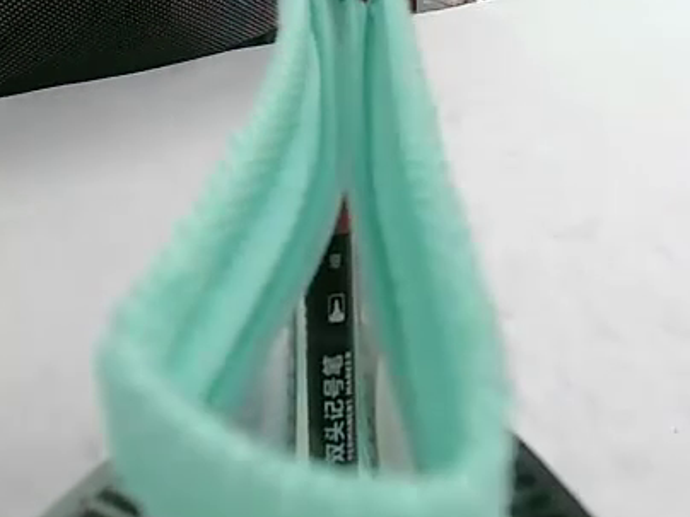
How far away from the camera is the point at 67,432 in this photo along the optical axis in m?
0.278

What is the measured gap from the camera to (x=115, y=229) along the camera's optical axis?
355 mm

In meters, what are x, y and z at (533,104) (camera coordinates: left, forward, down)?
(-0.099, 0.403, -0.081)

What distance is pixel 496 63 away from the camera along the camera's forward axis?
433 millimetres

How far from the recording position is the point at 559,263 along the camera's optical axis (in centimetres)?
32.2

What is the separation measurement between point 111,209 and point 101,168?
0.035 metres

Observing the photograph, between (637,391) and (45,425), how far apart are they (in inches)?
8.33

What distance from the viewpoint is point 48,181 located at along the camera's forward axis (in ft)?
1.262

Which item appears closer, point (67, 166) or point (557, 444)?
point (557, 444)

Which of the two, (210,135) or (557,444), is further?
(210,135)

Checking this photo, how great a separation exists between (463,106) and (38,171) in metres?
0.223

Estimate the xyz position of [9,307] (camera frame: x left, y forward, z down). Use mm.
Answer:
(141, 324, 21)

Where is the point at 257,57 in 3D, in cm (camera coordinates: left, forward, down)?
(5.3, 45.7, -12.1)

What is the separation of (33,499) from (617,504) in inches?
7.45

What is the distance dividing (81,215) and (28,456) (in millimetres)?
129

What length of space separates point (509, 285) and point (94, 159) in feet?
0.725

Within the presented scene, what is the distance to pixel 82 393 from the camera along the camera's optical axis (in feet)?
0.952

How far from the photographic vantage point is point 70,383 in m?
0.294

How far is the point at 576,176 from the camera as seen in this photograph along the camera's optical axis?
0.359m

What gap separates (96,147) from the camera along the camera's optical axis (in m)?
0.402
